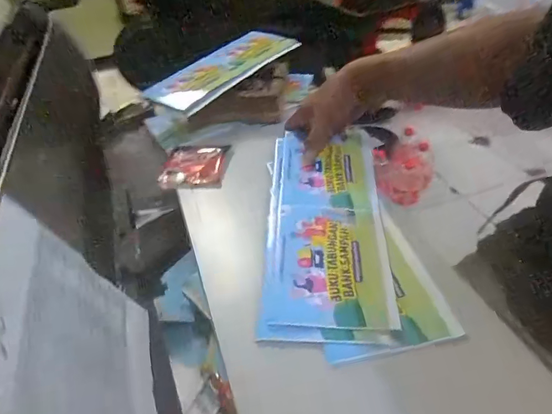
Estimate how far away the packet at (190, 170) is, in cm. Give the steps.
Edges: (161, 172), (225, 171)
Physical span: about 9.1 cm
Span in the image = sqrt((225 - 161)^2 + (172 - 171)^2) = 64 px
Focal length: about 400 px
Depth = focal length * physical span / span in the image = 400 * 9.1 / 64 = 56.9 cm
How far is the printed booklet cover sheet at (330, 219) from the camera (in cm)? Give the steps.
Edges: (352, 130), (352, 331)
Physical span: about 22.8 cm
Span in the image = 331 - 130 = 201 px
Depth = focal length * physical span / span in the image = 400 * 22.8 / 201 = 45.4 cm
